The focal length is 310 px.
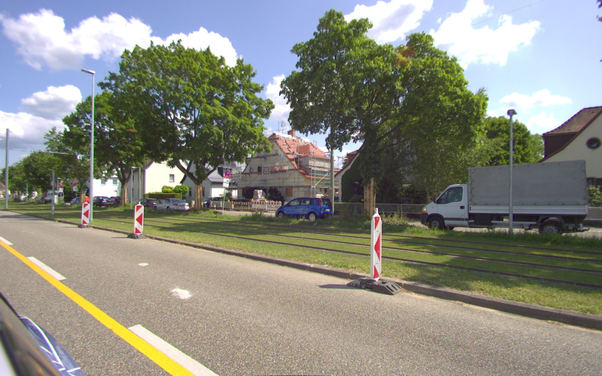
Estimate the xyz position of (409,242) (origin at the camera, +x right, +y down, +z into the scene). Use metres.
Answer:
(3.76, 1.81, 10.42)

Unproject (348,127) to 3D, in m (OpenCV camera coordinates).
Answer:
(3.15, -3.46, 18.81)

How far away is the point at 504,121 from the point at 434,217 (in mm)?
32591

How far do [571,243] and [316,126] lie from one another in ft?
43.8

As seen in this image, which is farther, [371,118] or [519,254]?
[371,118]

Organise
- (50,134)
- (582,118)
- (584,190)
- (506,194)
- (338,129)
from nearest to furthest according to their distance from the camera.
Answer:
(584,190)
(506,194)
(338,129)
(582,118)
(50,134)

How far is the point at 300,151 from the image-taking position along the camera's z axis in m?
41.4

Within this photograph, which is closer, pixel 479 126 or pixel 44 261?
pixel 44 261

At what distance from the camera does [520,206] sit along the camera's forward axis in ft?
39.6

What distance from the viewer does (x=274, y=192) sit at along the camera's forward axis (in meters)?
38.9

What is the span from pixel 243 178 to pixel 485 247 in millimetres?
37651

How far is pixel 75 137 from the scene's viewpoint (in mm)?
37114

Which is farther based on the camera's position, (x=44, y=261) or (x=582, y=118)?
(x=582, y=118)

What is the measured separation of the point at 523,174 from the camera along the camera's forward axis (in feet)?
39.6

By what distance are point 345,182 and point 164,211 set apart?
741 inches

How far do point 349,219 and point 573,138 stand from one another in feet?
57.6

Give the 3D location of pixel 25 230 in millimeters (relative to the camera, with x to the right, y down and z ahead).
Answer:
(-12193, 1915, 14066)

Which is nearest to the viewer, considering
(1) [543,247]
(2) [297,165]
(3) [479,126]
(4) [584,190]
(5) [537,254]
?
(5) [537,254]

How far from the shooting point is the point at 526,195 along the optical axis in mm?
11983

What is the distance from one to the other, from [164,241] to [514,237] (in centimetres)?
1190

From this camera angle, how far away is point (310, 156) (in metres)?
38.3

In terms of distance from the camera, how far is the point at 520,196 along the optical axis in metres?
12.1

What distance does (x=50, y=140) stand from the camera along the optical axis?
47.0 meters
